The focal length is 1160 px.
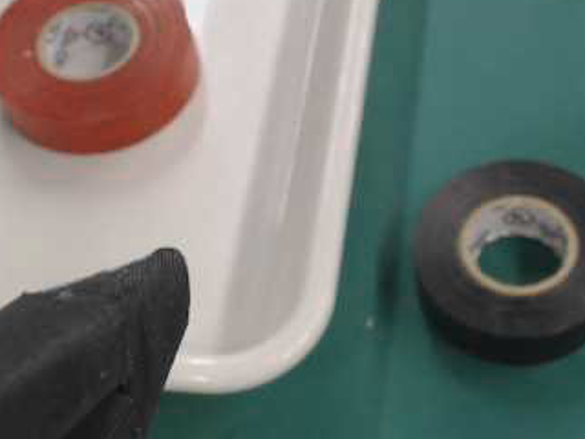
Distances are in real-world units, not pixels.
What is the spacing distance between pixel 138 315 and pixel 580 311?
0.230 metres

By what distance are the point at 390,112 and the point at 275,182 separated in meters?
0.050

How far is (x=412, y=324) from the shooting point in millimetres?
370

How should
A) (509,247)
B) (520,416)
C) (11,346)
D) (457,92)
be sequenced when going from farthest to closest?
(457,92) > (509,247) > (520,416) > (11,346)

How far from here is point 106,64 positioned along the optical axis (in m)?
0.438

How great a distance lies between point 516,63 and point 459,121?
0.114ft

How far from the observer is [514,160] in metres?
0.383

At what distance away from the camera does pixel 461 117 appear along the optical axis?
0.415 m

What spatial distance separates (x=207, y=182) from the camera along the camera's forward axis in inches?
16.20

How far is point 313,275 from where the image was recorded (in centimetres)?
33.6

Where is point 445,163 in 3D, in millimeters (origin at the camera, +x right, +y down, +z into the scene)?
(53, -20, 405)

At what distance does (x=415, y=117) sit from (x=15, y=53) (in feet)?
0.477

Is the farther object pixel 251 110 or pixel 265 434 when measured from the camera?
pixel 251 110

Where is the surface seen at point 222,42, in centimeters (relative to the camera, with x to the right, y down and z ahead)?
(-2.7, -6.7, 44.8)

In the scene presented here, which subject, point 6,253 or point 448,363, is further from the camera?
point 6,253

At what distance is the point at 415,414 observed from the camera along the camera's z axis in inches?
13.91

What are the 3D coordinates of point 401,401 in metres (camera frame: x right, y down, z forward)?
(0.033, 0.056, 0.356)

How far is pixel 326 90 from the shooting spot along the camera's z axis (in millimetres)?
409

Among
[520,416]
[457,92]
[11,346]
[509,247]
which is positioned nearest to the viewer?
[11,346]

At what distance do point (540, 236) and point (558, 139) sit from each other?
0.159 ft

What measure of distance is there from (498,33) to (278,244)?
0.398 feet

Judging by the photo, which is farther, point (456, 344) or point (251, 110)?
point (251, 110)

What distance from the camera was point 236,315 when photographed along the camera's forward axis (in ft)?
1.247
